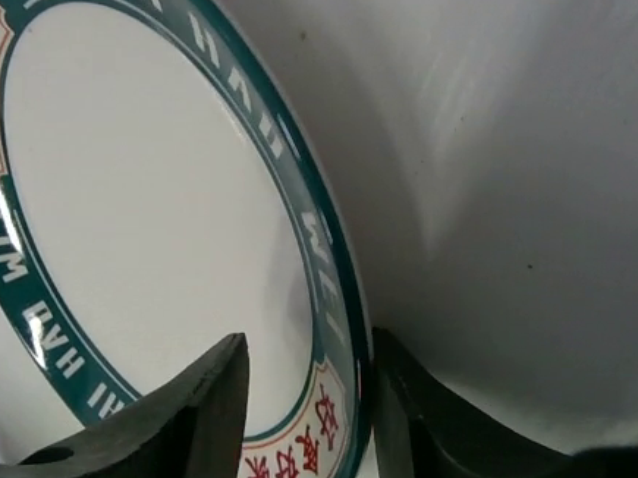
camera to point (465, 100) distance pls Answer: 11 centimeters
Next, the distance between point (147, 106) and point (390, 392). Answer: 10 centimeters
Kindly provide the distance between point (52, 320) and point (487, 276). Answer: 20 centimeters
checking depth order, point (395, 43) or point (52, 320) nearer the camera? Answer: point (395, 43)
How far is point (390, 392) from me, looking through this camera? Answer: 10 centimeters
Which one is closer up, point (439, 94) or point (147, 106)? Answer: point (439, 94)
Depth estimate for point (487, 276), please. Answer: 12 centimeters
